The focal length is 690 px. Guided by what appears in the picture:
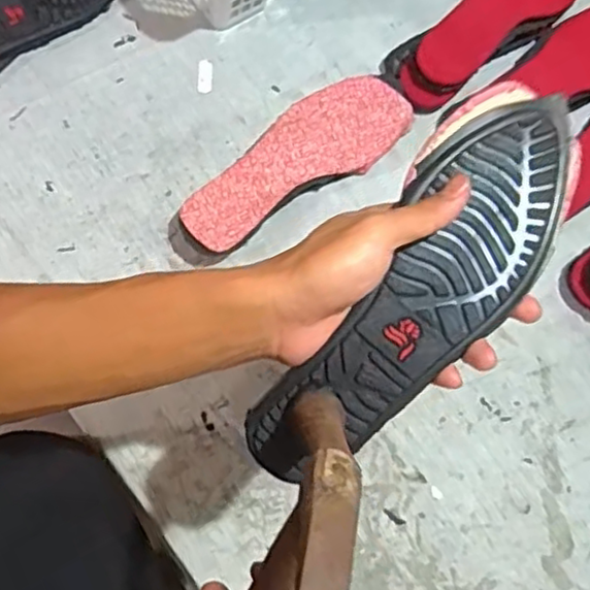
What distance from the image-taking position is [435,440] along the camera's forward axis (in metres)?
0.603

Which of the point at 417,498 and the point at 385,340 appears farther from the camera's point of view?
the point at 417,498

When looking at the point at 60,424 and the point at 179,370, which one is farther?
the point at 60,424

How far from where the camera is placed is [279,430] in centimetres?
36.9

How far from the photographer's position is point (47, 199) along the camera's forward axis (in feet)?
2.018

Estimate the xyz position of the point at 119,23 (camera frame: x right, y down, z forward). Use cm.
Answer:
(-17.3, -26.6, 67.4)

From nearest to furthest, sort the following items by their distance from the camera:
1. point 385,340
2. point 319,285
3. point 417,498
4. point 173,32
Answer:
point 319,285 < point 385,340 < point 417,498 < point 173,32

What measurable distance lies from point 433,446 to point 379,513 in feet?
0.245

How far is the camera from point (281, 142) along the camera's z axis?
25.09 inches

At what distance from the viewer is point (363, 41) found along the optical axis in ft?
2.295

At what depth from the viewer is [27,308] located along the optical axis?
34.4 cm

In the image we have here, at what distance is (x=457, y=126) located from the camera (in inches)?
14.94

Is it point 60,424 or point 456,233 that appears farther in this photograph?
point 60,424

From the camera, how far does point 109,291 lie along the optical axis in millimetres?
347

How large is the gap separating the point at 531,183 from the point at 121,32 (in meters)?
0.462

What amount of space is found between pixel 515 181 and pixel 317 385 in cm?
14.9

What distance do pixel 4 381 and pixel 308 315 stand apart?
0.159 m

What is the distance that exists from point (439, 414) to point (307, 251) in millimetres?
324

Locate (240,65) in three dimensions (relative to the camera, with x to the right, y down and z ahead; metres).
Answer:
(-0.053, -0.224, 0.679)

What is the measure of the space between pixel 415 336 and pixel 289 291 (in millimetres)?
77

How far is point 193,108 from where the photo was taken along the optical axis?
2.162 ft

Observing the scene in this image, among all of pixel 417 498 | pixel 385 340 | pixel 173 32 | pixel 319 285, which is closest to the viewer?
pixel 319 285

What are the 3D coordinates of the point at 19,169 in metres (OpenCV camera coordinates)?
(-0.251, -0.114, 0.617)
